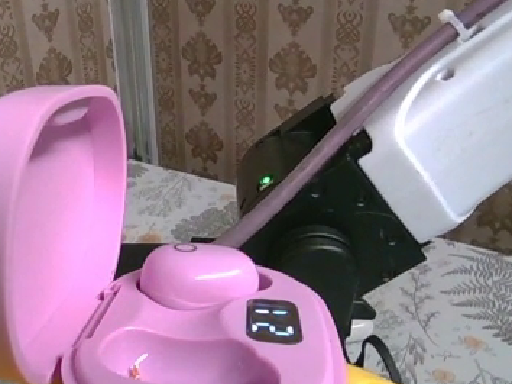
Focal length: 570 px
For the quickest grab of the lid, should the gripper parked at the left or right edge of the picture be used?
Left.
From the viewpoint of someone facing the lens, which side is the earbud at (184, 277) on when compared to the lid, right or left?
Left.
